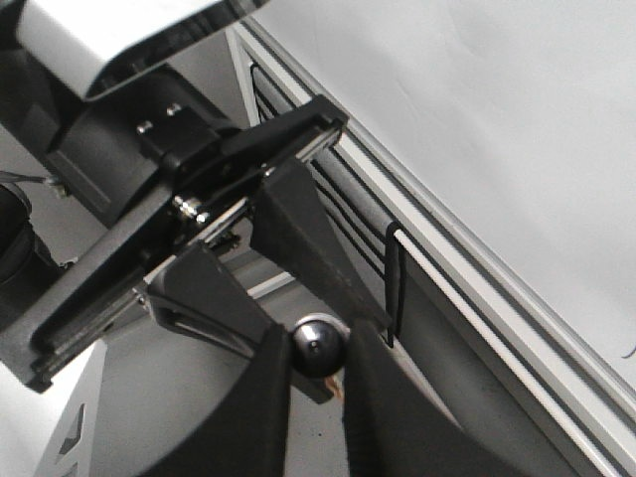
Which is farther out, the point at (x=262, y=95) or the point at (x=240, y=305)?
The point at (x=262, y=95).

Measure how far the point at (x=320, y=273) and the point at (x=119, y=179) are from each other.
0.079 meters.

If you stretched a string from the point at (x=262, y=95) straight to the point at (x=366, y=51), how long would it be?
0.395 meters.

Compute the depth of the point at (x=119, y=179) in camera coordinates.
0.165 meters.

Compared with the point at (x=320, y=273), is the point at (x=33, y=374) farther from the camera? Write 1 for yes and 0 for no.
0

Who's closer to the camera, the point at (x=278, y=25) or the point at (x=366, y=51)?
The point at (x=366, y=51).

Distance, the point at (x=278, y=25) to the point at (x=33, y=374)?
0.512 meters.

